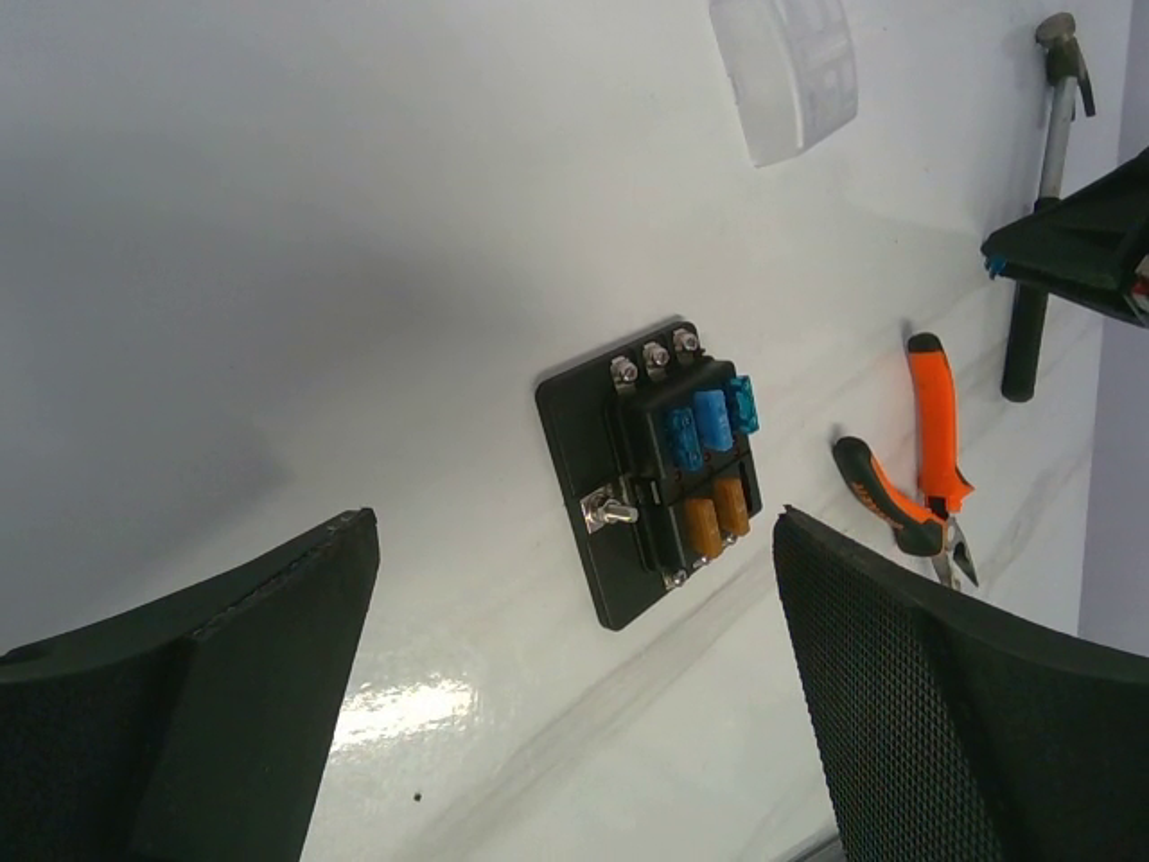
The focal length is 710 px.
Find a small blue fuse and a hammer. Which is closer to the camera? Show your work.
Small blue fuse: at (740, 394), depth ≈ 22.7 cm
Hammer: at (1067, 72), depth ≈ 45.6 cm
Depths: 22.7 < 45.6
Answer: small blue fuse
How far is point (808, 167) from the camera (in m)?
0.29
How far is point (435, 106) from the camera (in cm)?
18.0
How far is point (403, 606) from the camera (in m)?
0.18
